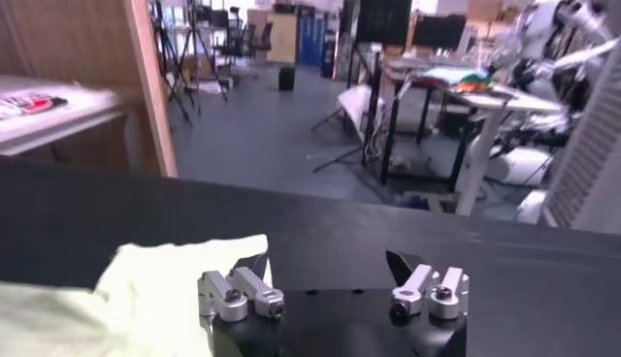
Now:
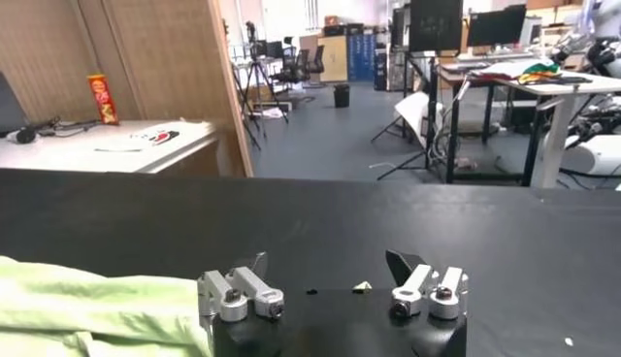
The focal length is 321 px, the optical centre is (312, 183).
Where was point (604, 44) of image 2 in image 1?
[527, 65]
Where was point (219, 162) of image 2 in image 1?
[128, 141]
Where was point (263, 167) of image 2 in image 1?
[193, 147]
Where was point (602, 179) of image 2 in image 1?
[513, 188]
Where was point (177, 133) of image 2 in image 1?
[64, 101]
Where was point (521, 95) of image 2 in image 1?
[455, 101]
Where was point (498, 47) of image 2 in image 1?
[438, 51]
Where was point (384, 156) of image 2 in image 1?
[323, 147]
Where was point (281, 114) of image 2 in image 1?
[220, 91]
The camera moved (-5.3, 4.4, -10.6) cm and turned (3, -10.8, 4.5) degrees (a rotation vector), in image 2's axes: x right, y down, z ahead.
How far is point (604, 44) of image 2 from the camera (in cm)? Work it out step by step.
Match in image 1: (527, 65)
Lens distortion: small
Without the rotation = (527, 65) rotated by (-3, 10.8, -4.5) degrees = (611, 45)
Shift in x = 611 - 604 = 7 px, too small to triangulate
Depth by eye ≈ 191.3 cm
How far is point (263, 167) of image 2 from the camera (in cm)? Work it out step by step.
Match in image 1: (193, 147)
Lens distortion: small
Without the rotation = (193, 147) rotated by (-3, 10.8, -4.5) degrees = (257, 172)
Shift in x = 257 - 263 = -6 px, too small to triangulate
Depth by eye ≈ 305.8 cm
